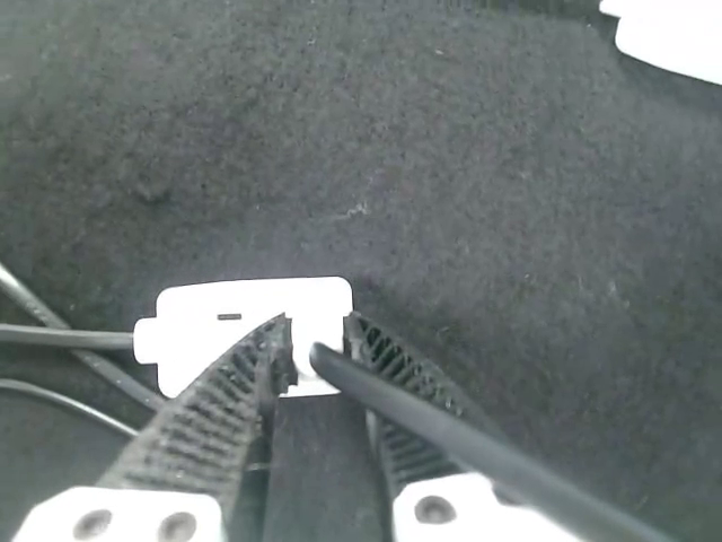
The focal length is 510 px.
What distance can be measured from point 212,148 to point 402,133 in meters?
0.054

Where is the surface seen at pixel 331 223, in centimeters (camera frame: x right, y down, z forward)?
(-0.7, -1.2, 14.6)

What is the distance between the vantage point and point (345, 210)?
0.146 meters

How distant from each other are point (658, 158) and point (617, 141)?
0.042ft

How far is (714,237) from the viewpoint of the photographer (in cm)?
14.9

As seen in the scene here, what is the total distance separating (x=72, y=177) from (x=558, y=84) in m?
0.142

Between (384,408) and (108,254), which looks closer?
(384,408)

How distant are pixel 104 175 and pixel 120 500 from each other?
99 millimetres

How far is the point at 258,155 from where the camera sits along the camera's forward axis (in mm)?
146

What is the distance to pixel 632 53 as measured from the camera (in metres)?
0.151

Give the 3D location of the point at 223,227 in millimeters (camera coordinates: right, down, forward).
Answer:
(-37, -10, 145)

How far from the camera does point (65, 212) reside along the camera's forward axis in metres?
0.144

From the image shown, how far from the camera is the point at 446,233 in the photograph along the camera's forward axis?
0.480 ft

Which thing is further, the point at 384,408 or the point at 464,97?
the point at 464,97

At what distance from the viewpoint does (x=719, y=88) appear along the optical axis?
152 millimetres

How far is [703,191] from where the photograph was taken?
5.90 inches

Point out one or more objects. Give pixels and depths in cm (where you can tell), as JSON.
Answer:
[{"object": "black cloth", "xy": [474, 169], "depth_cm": 14.8}, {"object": "corded socket", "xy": [227, 311], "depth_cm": 12.7}, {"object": "black cable", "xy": [451, 424]}]
